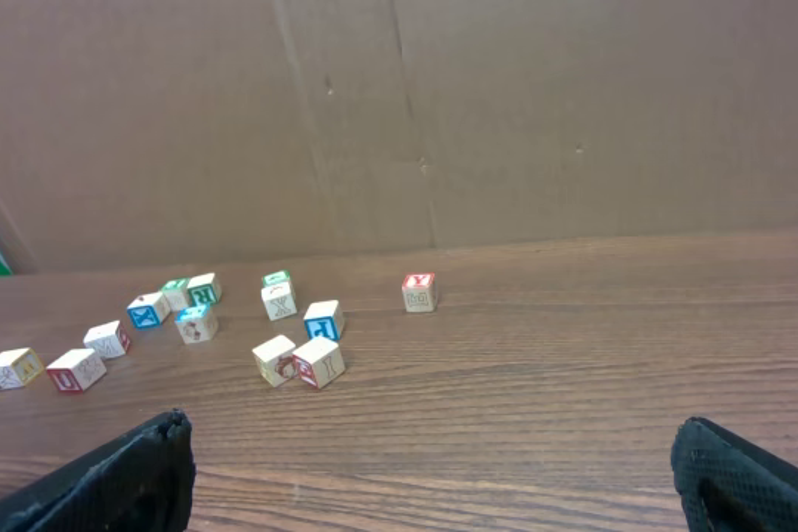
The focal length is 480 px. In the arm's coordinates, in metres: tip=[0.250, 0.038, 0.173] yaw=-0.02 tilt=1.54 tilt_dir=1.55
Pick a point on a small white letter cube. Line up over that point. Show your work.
Small white letter cube: pixel (274, 353)
Going straight down, the gripper lands: below the image
Gap right in the image ≈ -0.180 m
Gap up in the image ≈ 0.275 m
Image right, in the arm's axes = (cos(yaw), sin(yaw)) = (cos(-0.02), sin(-0.02)) = (1.000, -0.020)
Image up, in the arm's axes = (-sin(yaw), cos(yaw)) = (0.020, 1.000)
Move = gap right × image right + gap up × image up = -0.180 × (1.000, -0.020) + 0.275 × (0.020, 1.000) = (-0.174, 0.279) m
Target = tip + move = (0.250, 0.038) + (-0.174, 0.279) = (0.076, 0.317) m
Length of the move = √((-0.174)² + 0.279²) = 0.329 m
Already lined up (within 0.02 m)? 0.329 ≥ 0.02, so no
